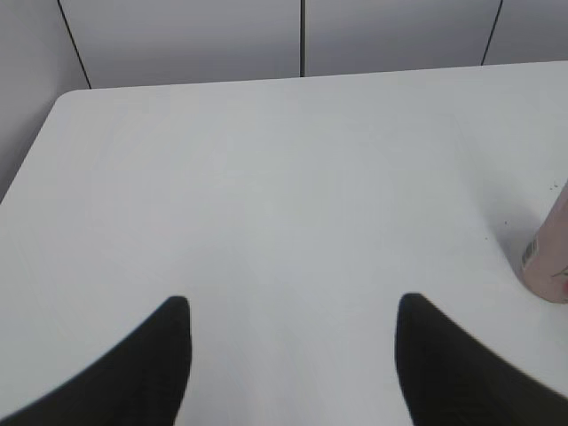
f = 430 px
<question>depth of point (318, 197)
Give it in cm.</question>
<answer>42.4cm</answer>
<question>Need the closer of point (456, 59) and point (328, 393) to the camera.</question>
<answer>Point (328, 393)</answer>
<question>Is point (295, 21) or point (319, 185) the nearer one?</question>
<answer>Point (319, 185)</answer>
